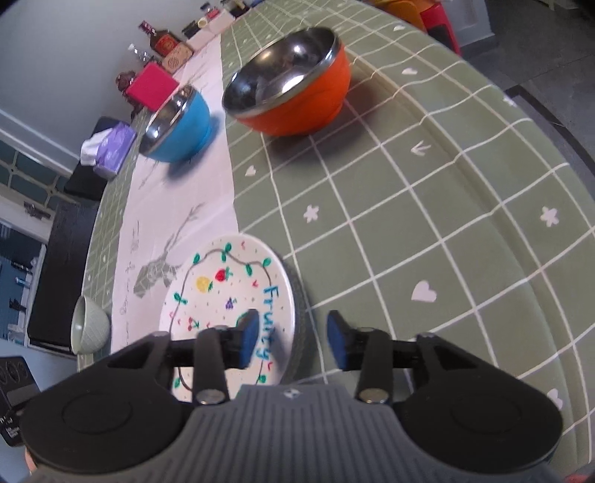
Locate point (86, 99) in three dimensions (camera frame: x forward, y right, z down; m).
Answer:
(0.844, -0.923, -0.672)

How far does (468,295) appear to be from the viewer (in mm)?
134

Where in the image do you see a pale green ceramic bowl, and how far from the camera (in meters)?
(89, 329), 0.318 meters

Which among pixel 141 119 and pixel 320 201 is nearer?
pixel 320 201

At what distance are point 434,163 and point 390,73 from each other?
12.9 centimetres

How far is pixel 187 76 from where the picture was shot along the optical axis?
25.78 inches

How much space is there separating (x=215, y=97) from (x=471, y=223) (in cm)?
46.8

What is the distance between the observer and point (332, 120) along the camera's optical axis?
244 millimetres

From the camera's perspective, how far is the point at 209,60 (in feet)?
1.981

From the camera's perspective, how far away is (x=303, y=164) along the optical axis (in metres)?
0.246

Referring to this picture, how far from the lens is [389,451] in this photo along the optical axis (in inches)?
1.52

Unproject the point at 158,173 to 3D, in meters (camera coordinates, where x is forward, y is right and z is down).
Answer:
(0.449, -0.243, -0.139)

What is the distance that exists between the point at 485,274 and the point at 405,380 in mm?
75

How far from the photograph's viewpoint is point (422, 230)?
0.165 meters

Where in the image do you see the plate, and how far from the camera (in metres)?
(227, 312), 0.206 metres

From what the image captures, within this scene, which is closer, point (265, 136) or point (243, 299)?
point (243, 299)

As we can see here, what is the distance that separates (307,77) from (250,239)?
0.130 meters

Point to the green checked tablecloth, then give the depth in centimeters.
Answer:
(409,208), 17.5 centimeters

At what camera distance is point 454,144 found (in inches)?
6.58

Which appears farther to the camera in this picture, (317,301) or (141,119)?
(141,119)
